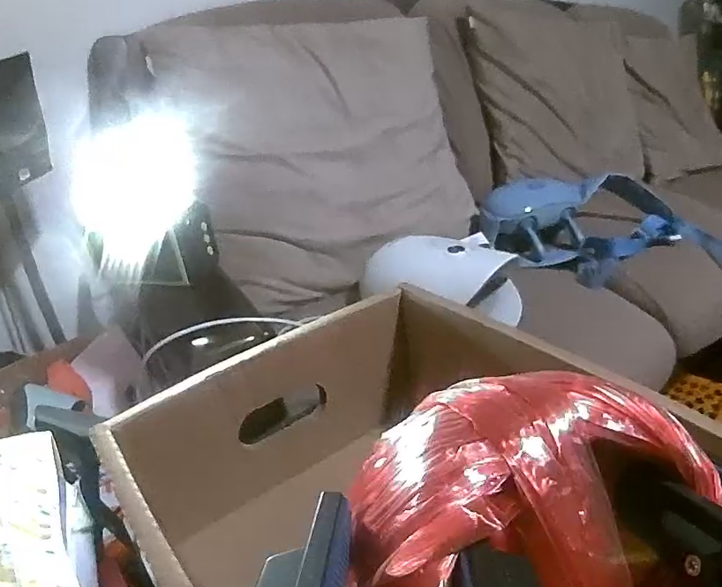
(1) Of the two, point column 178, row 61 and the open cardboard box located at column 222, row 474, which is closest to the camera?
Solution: open cardboard box located at column 222, row 474
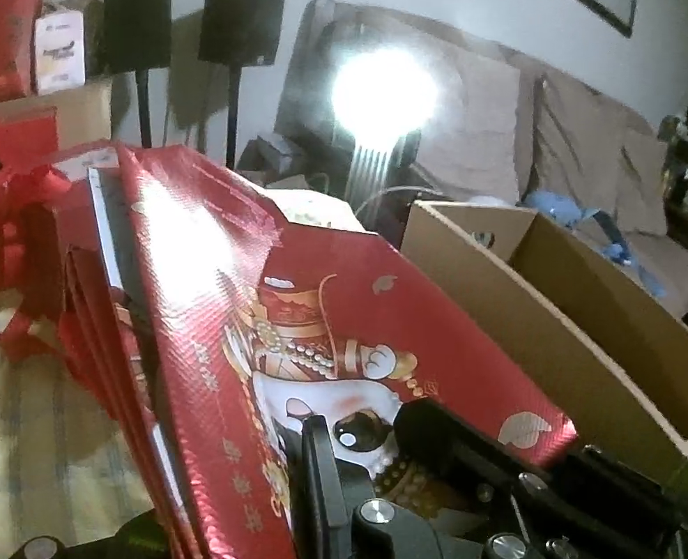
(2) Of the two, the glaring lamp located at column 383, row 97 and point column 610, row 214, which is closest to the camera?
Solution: glaring lamp located at column 383, row 97
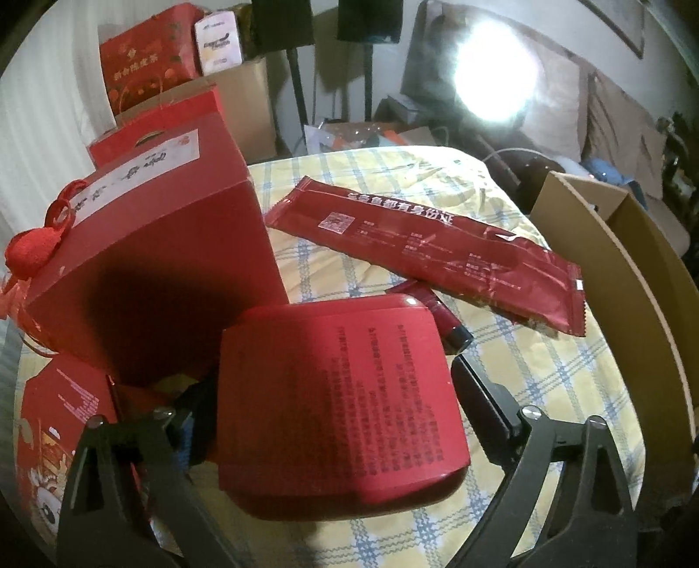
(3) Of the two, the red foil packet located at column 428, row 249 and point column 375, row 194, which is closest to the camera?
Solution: red foil packet located at column 428, row 249
